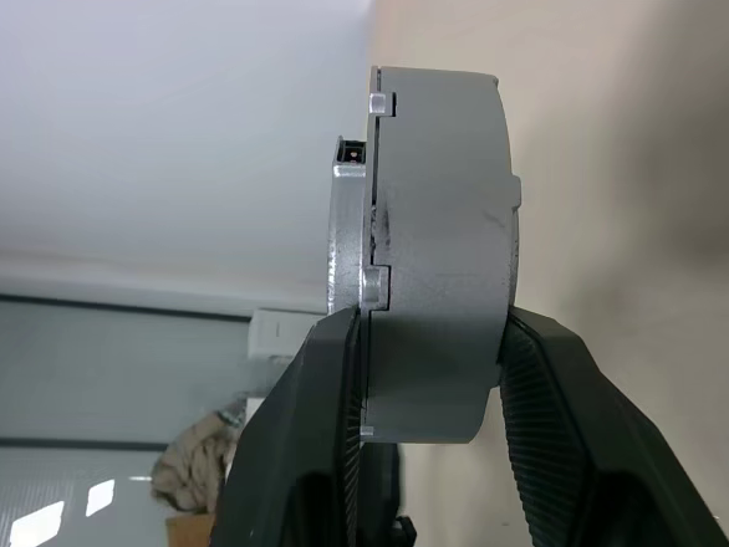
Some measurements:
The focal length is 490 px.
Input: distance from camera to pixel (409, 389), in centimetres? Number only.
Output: 9.4
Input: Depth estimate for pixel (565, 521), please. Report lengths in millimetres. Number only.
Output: 66
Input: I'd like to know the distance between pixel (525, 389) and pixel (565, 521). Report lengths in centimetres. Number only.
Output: 1.9
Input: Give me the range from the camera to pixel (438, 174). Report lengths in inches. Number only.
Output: 3.6
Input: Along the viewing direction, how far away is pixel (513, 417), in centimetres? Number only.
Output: 8.5
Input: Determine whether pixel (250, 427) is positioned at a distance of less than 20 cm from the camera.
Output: yes
